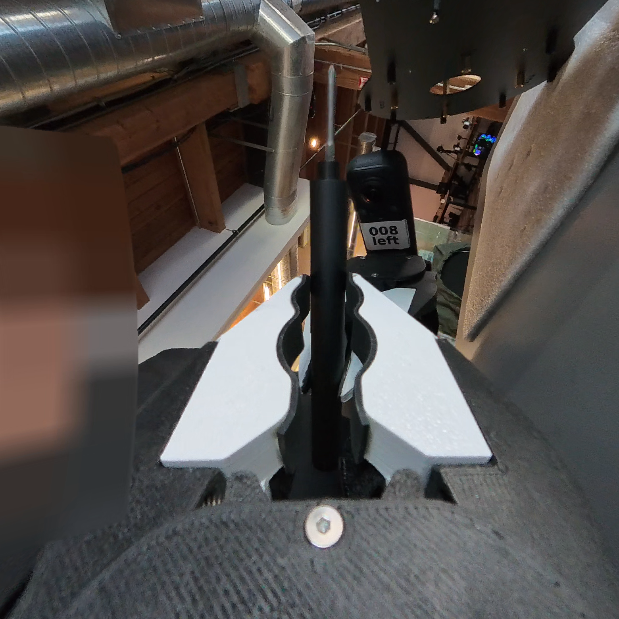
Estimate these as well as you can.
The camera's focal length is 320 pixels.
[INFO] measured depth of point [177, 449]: 0.068 metres.
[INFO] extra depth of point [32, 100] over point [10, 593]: 1.191 metres.
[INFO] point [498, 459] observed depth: 0.062 metres.
